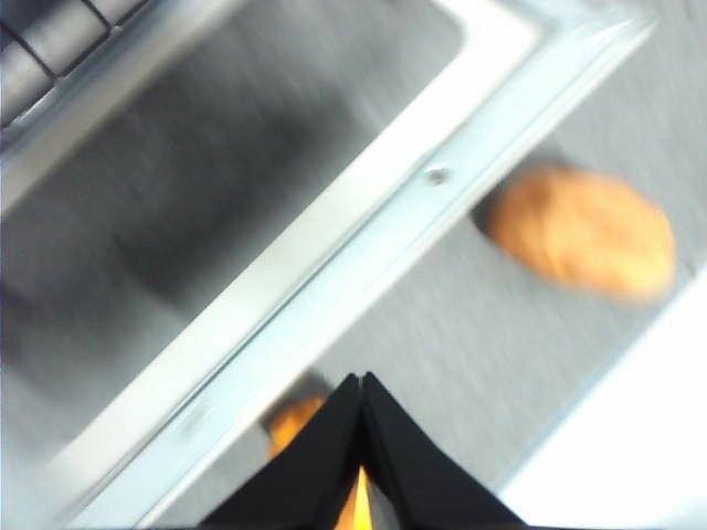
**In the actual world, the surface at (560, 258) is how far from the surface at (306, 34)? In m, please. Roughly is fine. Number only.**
0.18

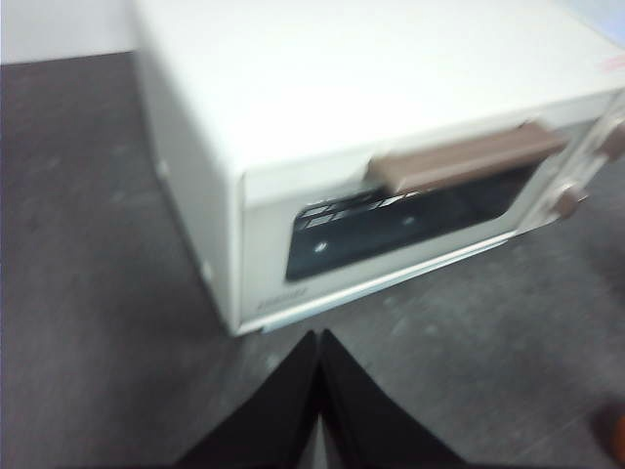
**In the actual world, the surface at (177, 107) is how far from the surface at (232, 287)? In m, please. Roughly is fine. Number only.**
0.12

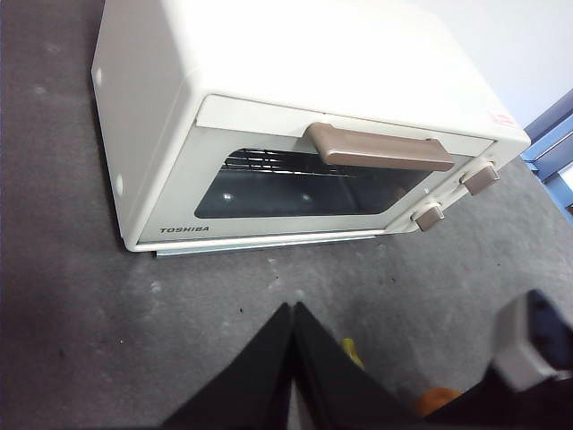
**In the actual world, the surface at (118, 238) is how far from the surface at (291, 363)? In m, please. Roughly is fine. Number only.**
0.29

